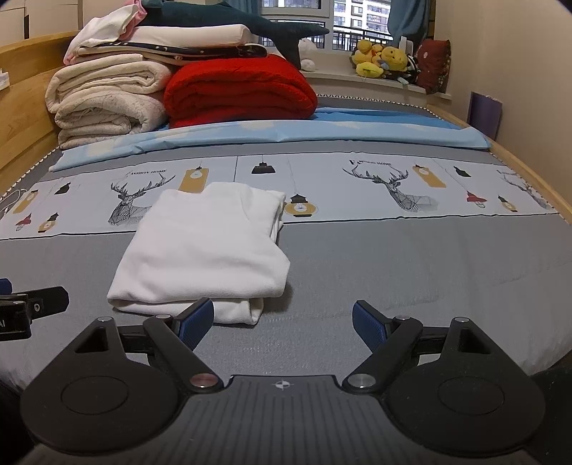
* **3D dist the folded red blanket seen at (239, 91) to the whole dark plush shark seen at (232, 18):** 38.3 centimeters
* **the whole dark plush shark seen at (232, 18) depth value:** 78.9 centimeters
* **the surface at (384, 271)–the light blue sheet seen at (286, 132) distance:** 58.7 centimeters
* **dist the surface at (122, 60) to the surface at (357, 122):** 94.0 centimeters
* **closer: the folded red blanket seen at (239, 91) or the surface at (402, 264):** the surface at (402, 264)
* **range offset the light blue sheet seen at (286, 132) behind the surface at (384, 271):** 41.9 centimeters
